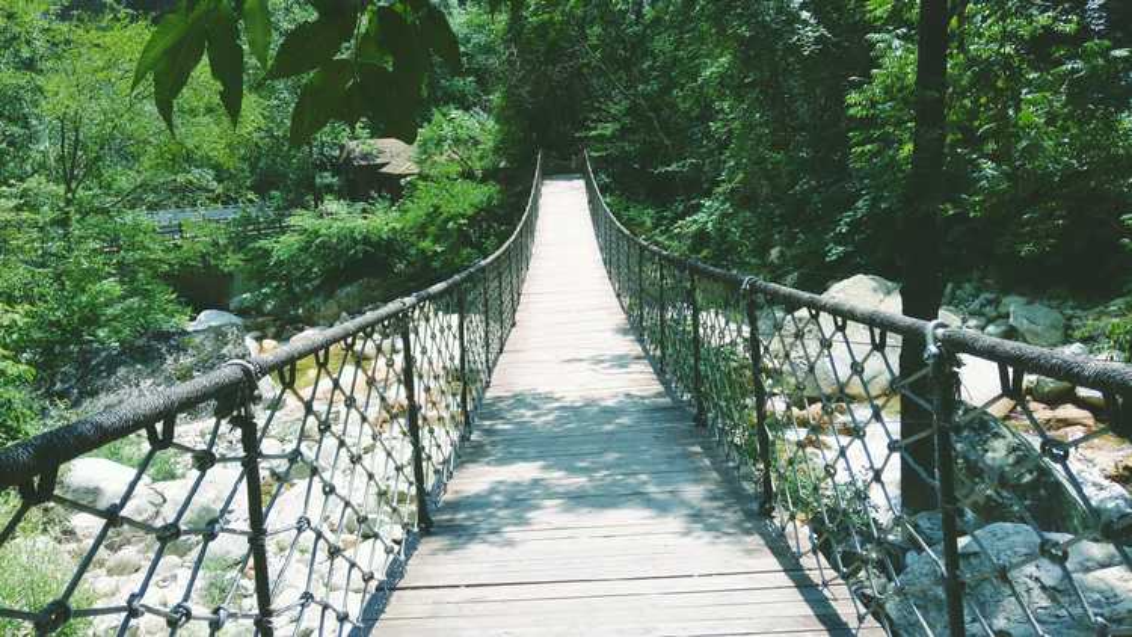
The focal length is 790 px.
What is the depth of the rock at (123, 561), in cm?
577.0
